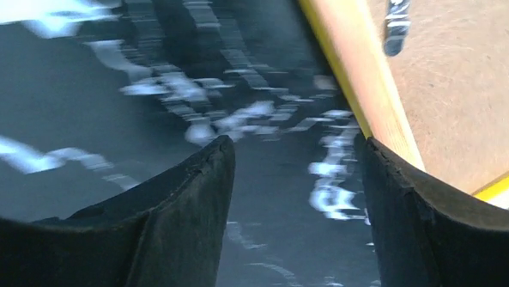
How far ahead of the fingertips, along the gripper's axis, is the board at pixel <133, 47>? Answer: 10 mm ahead.
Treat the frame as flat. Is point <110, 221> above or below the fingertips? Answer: In the frame, point <110, 221> is below the fingertips.
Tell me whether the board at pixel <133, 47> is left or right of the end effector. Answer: Left, no doubt.
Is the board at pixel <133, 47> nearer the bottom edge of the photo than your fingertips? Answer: No.
